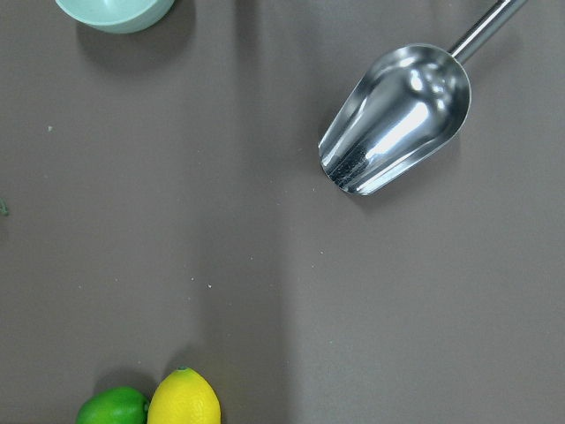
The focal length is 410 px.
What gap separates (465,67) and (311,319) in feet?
0.940

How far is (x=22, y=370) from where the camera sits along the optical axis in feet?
1.417

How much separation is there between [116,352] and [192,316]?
8.9 centimetres

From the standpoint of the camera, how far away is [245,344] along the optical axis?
405mm

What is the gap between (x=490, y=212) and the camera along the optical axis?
1.261 ft

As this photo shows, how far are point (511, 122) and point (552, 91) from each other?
0.047 m

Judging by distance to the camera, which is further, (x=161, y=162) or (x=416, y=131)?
(x=161, y=162)

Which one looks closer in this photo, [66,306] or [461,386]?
[461,386]

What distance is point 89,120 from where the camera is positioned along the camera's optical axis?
1.439 ft

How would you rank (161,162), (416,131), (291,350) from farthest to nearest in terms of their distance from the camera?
(161,162)
(291,350)
(416,131)

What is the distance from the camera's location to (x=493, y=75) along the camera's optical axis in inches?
15.37

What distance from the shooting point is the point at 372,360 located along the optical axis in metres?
0.390

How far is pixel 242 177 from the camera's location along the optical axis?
41.5 cm

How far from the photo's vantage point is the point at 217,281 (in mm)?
412

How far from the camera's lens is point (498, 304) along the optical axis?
0.379m

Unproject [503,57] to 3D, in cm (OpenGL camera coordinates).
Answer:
(21.1, 14.6, -39.0)

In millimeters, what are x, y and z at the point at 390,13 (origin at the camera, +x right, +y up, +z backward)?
(107, 196, -406)

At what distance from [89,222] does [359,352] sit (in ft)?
1.009

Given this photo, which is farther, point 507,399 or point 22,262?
point 22,262

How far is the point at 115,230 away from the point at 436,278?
0.327 meters

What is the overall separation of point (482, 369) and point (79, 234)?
16.65 inches

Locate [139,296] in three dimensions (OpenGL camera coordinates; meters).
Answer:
(-0.148, -0.088, -0.421)

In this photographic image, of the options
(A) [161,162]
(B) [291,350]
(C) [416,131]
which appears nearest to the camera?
(C) [416,131]
